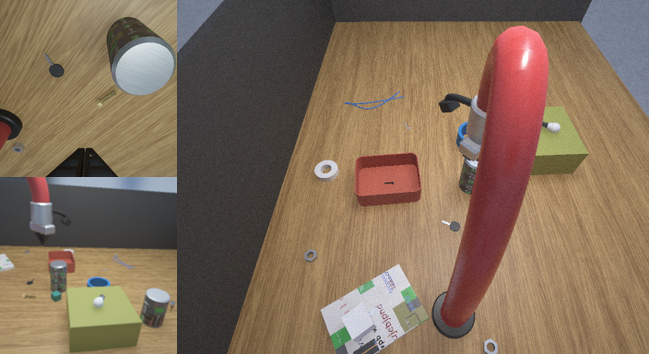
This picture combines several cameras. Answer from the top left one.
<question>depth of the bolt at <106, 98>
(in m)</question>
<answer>0.304 m from the camera.</answer>
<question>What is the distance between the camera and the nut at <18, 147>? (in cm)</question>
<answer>Roughly 40.7 cm from the viewpoint.</answer>
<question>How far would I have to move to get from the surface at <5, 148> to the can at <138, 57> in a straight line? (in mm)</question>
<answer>It comes to 452 mm.</answer>
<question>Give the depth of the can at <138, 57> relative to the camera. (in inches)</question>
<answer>Somewhere near 5.4 in.</answer>
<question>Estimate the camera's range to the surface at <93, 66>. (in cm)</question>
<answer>The camera is 27.9 cm from the surface at <93, 66>.</answer>
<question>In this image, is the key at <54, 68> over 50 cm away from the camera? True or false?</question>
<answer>False</answer>
